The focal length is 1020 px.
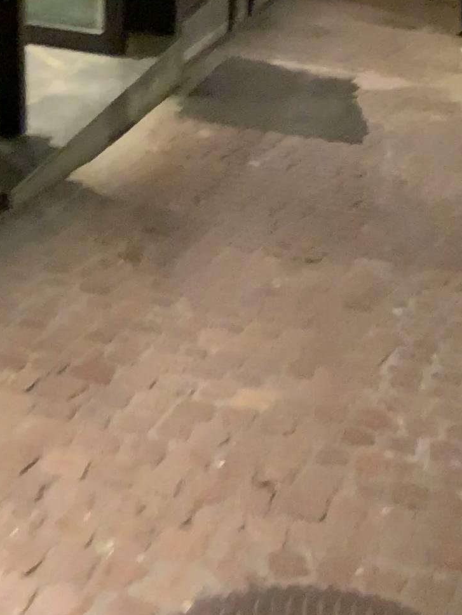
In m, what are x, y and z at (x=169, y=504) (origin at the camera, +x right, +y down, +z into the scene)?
(-0.13, 0.41, 2.13)

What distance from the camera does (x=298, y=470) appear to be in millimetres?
2290

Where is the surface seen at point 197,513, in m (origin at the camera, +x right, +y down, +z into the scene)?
(-0.07, 0.43, 2.10)

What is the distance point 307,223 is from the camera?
3.97 meters

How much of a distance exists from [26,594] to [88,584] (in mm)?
111

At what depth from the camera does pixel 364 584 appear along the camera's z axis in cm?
193

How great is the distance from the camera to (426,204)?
14.5 feet

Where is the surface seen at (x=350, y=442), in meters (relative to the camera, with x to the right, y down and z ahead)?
(0.29, 0.32, 2.43)

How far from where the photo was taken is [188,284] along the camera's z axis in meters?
3.24

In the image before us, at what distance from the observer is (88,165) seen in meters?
4.27

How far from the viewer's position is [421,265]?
3685mm

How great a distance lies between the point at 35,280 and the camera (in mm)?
3128

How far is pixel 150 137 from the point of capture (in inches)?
190
